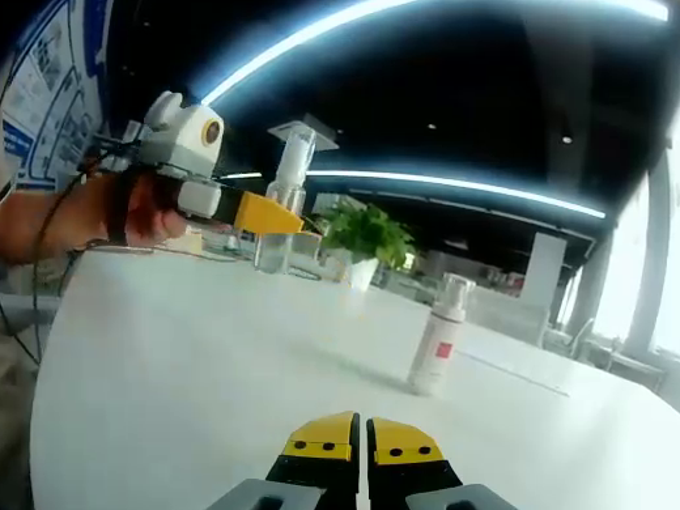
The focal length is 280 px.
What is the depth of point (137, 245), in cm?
20.1
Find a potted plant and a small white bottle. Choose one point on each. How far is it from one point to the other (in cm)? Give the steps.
Potted plant: pixel (365, 232), depth ≈ 94.0 cm
Small white bottle: pixel (438, 343), depth ≈ 25.9 cm
Offset in the image plane ≈ 24.8 cm
Depth offset = 94.0 − 25.9 = 68.1 cm
Distance = √(offset in the image plane² + depth offset²) = √(24.8² + 68.1²) = 72.5 cm
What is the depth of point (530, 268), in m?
4.517
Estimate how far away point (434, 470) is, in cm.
6.7
